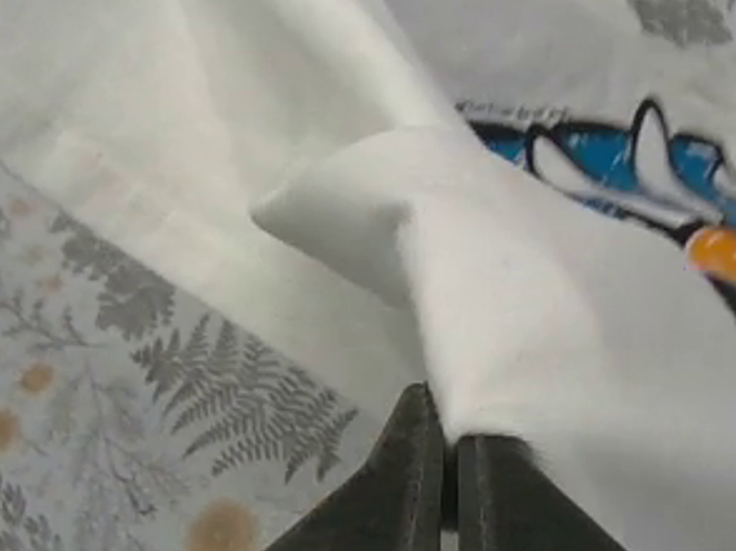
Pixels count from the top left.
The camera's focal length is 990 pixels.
Query: depth from camera for the spot at column 356, row 36
A. 98 mm
B. 184 mm
Result: B
Query: which one is more distant the spot at column 441, row 349 or the spot at column 8, row 234
A. the spot at column 441, row 349
B. the spot at column 8, row 234
Result: B
Query: Camera-to-spot at column 168, row 537 range?
A. 542 mm
B. 280 mm
Result: A
